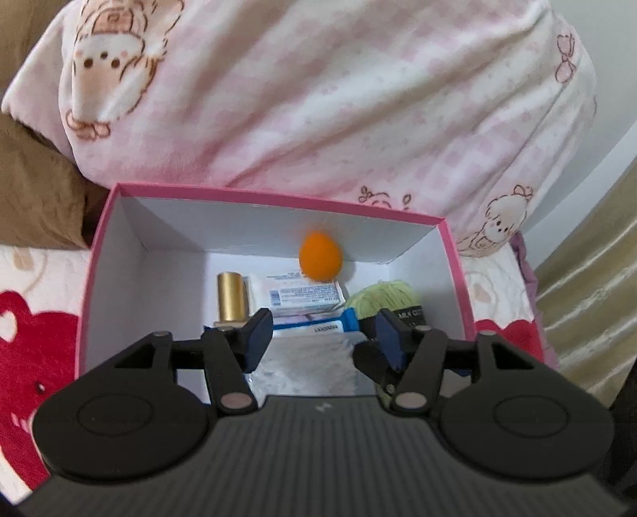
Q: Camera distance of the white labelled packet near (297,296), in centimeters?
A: Close to 28.2 cm.
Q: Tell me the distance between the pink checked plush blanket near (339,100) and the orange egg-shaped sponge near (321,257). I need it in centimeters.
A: The distance is about 14.6 cm.
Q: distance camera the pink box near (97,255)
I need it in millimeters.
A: It's about 162 mm away.
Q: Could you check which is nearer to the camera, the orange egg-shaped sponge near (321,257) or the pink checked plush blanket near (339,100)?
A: The pink checked plush blanket is nearer.
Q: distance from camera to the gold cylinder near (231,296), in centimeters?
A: Around 26.4 cm.
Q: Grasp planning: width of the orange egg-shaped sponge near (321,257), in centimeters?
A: I'd say 4.6 cm.
